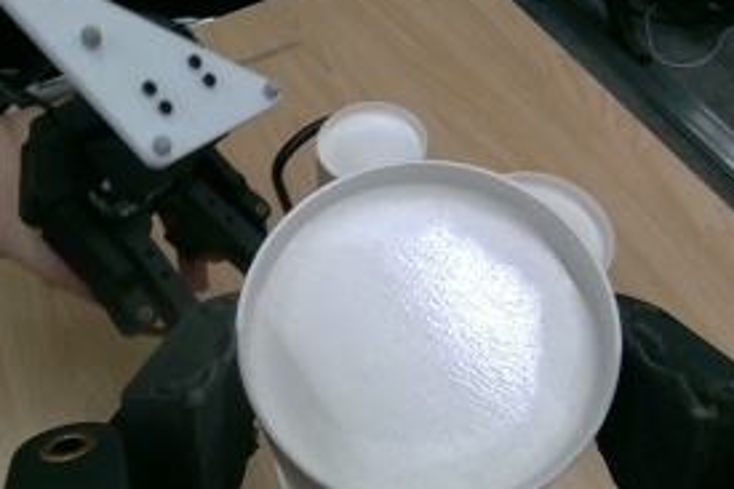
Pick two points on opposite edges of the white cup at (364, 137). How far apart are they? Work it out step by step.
True size ≈ 5.2 cm
Opposite edges: (318, 150), (419, 123)
Size in the image = sqrt((419 - 318)^2 + (150 - 123)^2) = 105 px
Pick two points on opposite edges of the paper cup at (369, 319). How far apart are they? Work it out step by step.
True size ≈ 5.3 cm
Opposite edges: (272, 232), (549, 480)
Size in the image = sqrt((549 - 272)^2 + (480 - 232)^2) = 372 px
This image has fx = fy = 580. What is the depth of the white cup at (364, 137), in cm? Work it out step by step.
Distance = focal length * true size / size in the image = 580 * 5.2 / 105 = 28.7 cm
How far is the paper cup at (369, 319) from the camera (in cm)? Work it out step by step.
Distance = focal length * true size / size in the image = 580 * 5.3 / 372 = 8.3 cm
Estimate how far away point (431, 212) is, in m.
0.094
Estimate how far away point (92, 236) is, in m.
0.215
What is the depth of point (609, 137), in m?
0.471
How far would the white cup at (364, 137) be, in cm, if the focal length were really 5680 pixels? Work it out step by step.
Distance = focal length * true size / size in the image = 5680 * 5.2 / 105 = 281.3 cm
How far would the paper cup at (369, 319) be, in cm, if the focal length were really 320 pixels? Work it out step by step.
Distance = focal length * true size / size in the image = 320 * 5.3 / 372 = 4.6 cm
